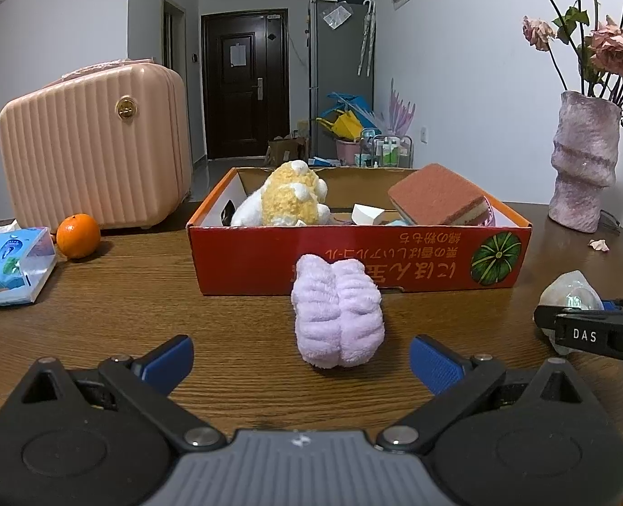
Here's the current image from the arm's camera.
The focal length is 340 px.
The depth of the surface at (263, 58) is 4.09 meters.
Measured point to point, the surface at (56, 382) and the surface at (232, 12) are 5.04 meters apart.
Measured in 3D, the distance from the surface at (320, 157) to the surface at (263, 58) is 2.19 meters.
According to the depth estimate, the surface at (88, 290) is 0.31 meters from the camera.
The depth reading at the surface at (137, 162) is 0.40 meters.
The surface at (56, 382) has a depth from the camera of 0.07 meters.
